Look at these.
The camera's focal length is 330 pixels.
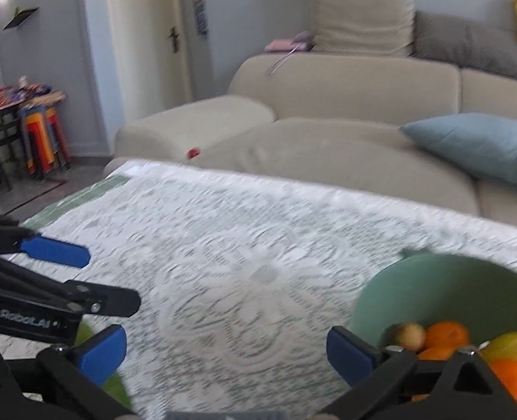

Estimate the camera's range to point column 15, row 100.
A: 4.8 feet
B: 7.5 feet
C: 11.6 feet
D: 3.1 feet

B

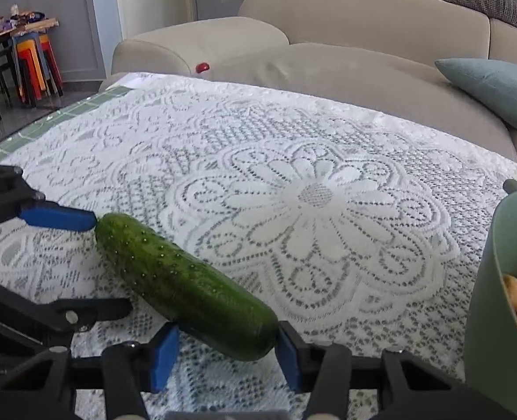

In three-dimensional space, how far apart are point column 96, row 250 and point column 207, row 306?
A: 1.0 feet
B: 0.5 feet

B

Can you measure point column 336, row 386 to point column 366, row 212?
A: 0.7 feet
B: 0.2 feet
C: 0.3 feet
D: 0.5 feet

A

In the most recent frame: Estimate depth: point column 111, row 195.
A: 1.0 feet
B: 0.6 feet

A

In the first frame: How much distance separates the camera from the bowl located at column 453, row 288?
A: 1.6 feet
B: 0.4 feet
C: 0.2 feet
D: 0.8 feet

D

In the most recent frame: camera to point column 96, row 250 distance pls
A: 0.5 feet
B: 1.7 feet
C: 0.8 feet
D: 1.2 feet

C

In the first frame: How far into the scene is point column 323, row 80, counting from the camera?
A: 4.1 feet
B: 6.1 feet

A

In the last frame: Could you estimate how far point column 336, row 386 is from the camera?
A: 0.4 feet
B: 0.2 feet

B

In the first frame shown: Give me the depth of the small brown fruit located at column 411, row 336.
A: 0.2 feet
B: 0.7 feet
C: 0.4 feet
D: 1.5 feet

B

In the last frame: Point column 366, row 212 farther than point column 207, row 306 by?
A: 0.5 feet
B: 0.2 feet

A

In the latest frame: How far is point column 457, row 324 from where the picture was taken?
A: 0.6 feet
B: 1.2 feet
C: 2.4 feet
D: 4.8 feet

A

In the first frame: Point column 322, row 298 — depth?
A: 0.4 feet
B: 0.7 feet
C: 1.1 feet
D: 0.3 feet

C

